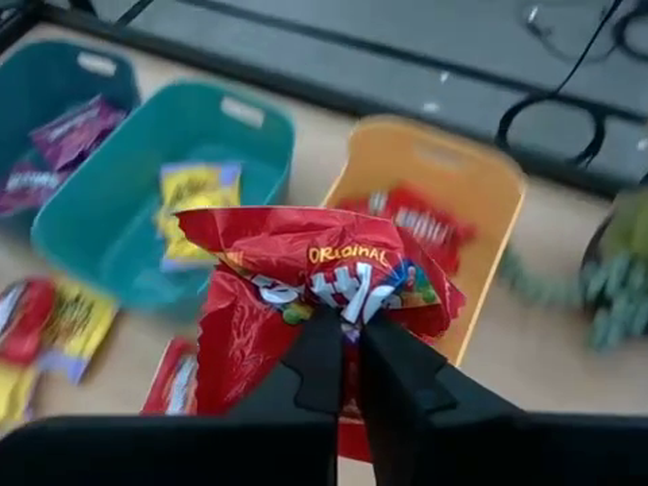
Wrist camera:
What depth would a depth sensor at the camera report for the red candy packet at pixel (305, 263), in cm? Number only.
10.4
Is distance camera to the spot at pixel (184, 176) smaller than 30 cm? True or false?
False.
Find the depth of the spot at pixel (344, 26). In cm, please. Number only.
191.4
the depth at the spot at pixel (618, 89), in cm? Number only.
164.9
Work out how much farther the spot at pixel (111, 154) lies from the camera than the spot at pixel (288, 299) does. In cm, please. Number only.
26.1
